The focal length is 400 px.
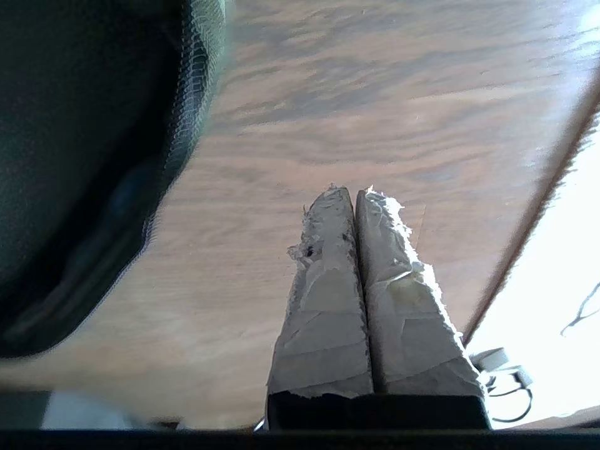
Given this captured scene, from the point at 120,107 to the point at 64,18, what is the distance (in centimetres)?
6.4

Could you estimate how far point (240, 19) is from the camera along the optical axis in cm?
28.1

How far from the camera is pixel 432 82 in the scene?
357 mm

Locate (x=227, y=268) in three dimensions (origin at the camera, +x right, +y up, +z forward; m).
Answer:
(-0.085, -0.051, 0.481)

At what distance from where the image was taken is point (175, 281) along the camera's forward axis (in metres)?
0.477

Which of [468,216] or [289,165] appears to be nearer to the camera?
[289,165]

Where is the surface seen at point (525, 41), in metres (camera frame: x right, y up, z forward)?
(0.200, 0.163, 0.346)

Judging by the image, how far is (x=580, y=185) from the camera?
20.21 inches

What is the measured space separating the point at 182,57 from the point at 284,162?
0.135 metres

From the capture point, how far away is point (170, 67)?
28.7cm

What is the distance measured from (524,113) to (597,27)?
9.2cm

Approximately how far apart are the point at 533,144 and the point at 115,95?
42.2 cm

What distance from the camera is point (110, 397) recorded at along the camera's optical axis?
25.34 inches

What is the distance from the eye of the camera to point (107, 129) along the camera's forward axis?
1.019 ft

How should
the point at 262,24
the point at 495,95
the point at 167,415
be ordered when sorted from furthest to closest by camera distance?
the point at 167,415
the point at 495,95
the point at 262,24

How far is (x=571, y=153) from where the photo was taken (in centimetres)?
46.4

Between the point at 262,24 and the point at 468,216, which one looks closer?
the point at 262,24

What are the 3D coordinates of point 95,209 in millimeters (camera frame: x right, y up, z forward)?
(-181, 14, 366)

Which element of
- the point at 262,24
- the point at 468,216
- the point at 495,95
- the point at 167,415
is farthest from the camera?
the point at 167,415

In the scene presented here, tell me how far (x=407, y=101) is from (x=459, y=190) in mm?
161

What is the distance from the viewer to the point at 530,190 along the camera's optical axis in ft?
1.652

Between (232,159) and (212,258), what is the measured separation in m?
0.140

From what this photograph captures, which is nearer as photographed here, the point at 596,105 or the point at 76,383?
the point at 596,105
